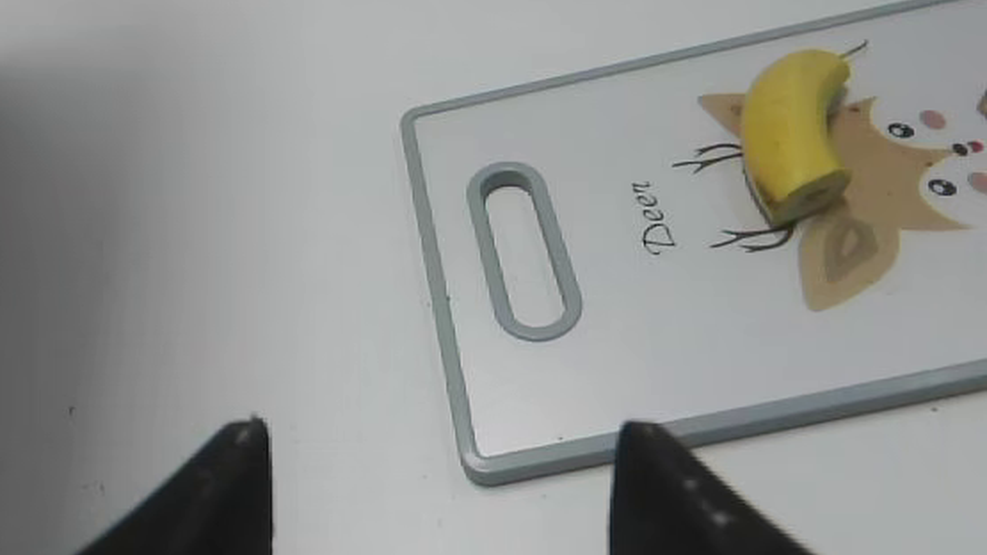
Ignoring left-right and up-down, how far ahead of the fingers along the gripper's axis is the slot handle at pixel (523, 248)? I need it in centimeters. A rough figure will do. 28 centimeters
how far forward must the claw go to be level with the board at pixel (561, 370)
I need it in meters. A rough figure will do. 0.22 meters
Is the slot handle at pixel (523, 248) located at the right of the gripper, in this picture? yes
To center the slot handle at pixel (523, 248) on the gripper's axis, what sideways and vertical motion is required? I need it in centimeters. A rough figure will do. 4 centimeters right, 7 centimeters down
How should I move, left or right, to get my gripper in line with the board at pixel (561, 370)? right
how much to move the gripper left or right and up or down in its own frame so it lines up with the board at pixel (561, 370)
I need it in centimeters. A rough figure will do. 5 centimeters right, 10 centimeters down
